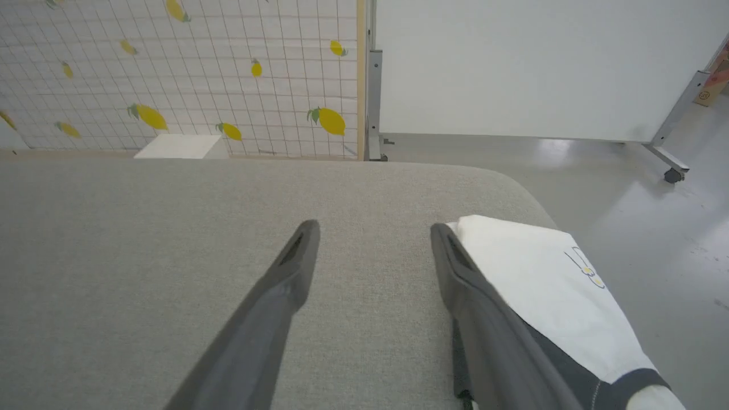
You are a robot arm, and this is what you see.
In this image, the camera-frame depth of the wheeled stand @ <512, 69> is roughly 924 millimetres.
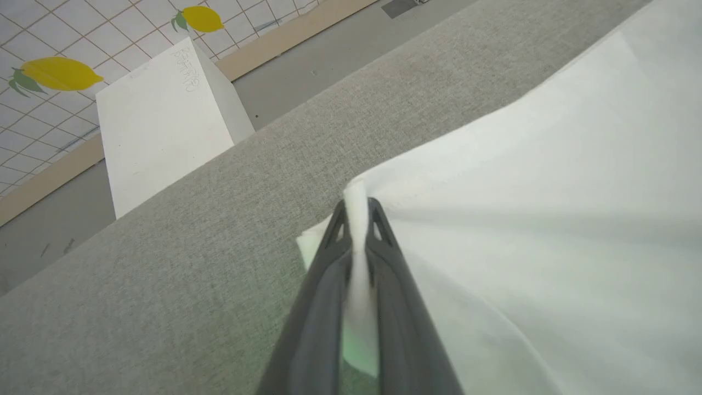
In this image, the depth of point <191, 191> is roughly 160 millimetres.
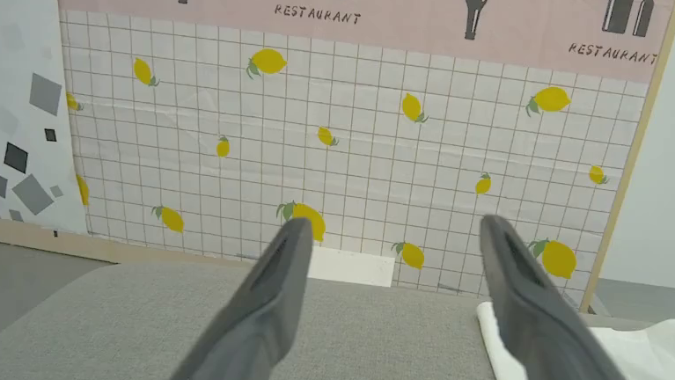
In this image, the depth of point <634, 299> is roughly 1161 millimetres.
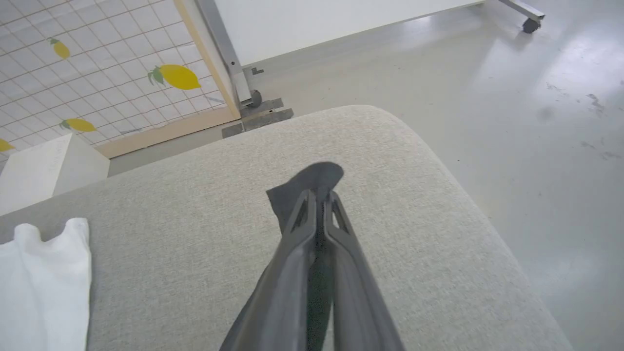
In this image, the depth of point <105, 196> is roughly 274 millimetres.
